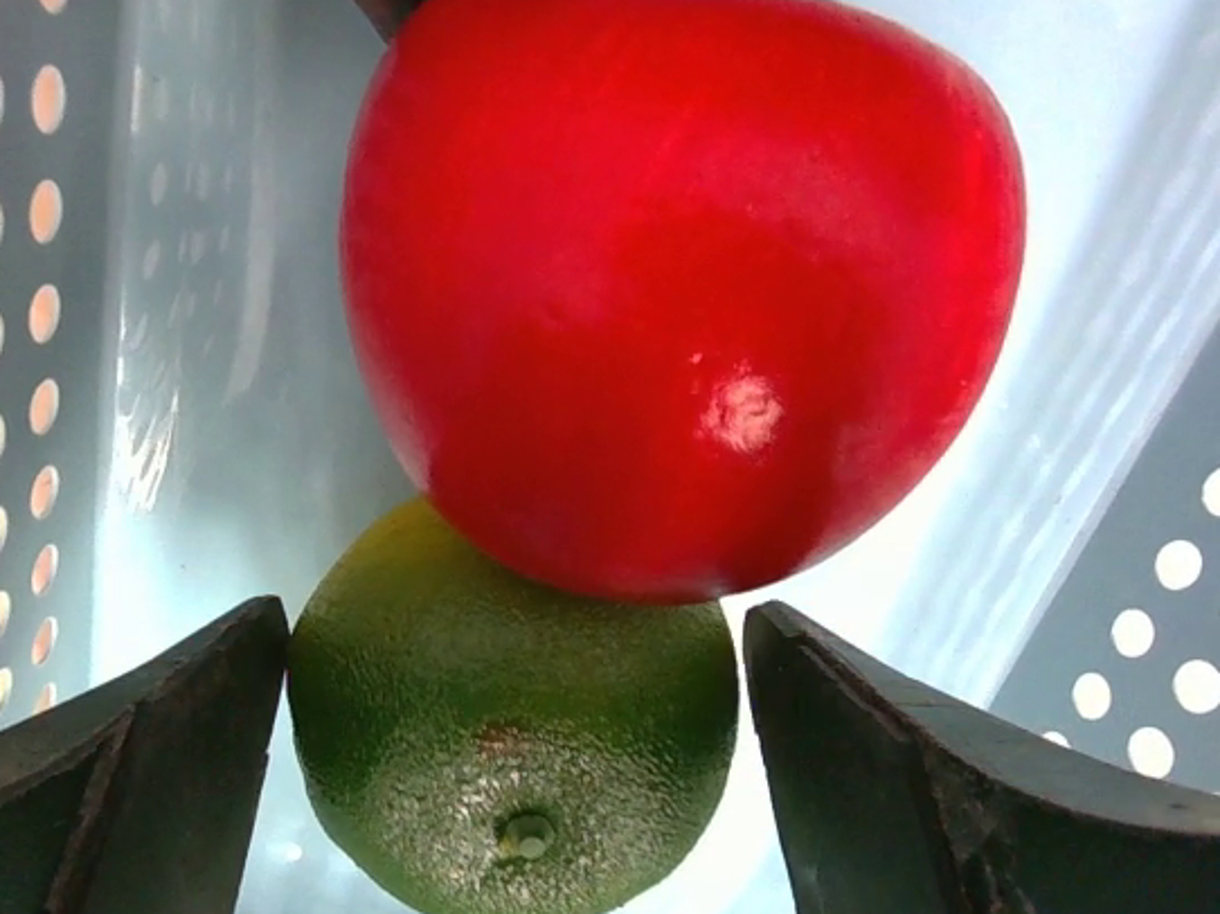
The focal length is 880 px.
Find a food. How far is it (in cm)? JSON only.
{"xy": [516, 746], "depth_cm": 11.8}
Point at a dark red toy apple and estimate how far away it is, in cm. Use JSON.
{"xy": [683, 242], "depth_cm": 8.1}
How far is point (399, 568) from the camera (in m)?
0.130
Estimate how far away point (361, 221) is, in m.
0.091
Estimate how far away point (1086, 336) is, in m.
0.156
